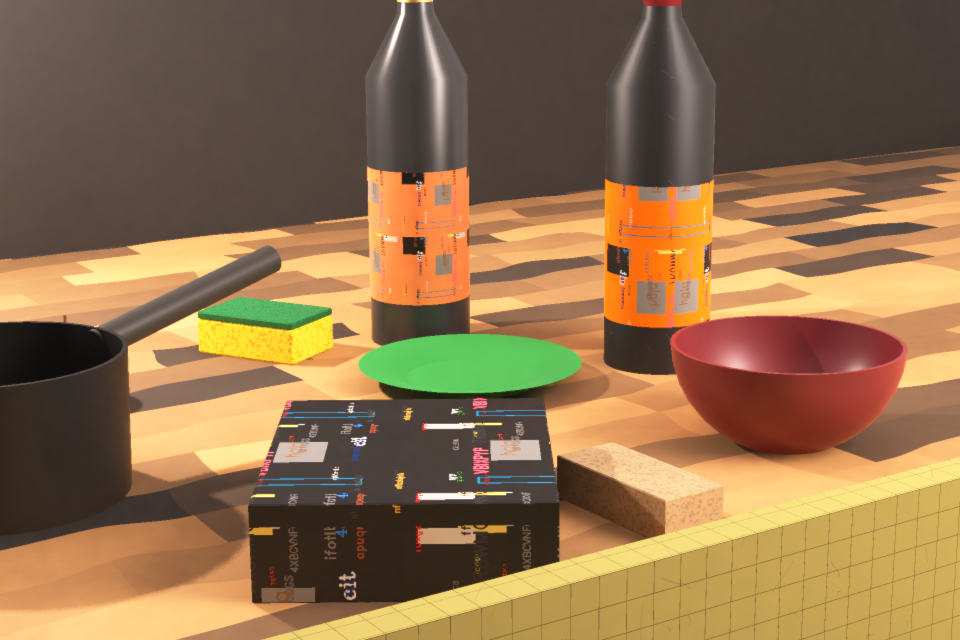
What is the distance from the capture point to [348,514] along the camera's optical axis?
2.971 ft

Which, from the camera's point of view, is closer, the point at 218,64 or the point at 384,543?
the point at 384,543

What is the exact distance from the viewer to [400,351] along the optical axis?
54.72 inches

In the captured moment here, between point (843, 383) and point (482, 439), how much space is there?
259 mm

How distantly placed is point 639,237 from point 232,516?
1.464ft

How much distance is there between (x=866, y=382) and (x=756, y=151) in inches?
52.44

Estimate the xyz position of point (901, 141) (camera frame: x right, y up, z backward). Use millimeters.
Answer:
(649, 275, -2563)

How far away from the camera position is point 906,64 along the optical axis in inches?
99.84

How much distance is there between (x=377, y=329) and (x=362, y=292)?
207mm

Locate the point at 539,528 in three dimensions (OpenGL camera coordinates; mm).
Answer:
(32, -114, -908)

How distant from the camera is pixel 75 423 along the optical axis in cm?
103.0

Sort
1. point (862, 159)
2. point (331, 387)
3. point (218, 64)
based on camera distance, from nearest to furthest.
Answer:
point (331, 387), point (218, 64), point (862, 159)

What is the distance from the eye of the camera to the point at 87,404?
1.036 metres

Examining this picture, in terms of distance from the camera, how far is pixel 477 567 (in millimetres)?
913

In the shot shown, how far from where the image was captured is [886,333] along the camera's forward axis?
47.33 inches

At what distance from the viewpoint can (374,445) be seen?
1.002m

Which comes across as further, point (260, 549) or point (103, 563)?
point (103, 563)

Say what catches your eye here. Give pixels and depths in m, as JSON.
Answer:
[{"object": "box", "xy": [637, 490], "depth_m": 1.010}, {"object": "bottle", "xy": [418, 181], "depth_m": 1.407}]
